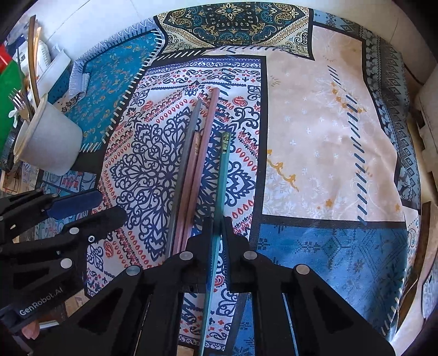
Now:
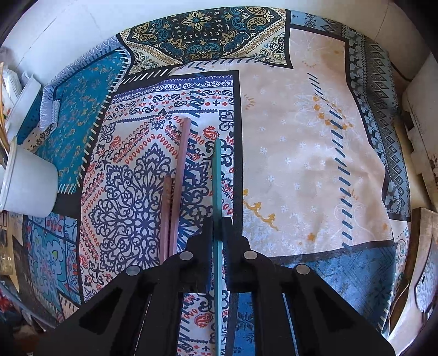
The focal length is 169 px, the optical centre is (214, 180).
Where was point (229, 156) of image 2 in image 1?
[256, 120]
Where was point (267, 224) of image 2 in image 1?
[289, 183]
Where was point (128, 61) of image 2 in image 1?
[161, 42]
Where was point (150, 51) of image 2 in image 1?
[183, 35]
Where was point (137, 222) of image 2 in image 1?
[160, 174]
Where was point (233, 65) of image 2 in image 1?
[261, 51]
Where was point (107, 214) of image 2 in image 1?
[130, 167]
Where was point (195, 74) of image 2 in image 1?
[227, 55]
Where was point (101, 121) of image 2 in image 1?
[133, 89]
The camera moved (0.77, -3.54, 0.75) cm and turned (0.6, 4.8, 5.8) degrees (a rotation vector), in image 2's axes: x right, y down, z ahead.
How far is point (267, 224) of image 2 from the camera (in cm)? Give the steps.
Same point in image 1: (289, 183)
Lens distortion: too large to triangulate
Depth: about 12.3 cm
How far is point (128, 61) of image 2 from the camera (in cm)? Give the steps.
Same point in image 1: (161, 42)
Lens distortion: too large to triangulate
Depth: about 20.3 cm
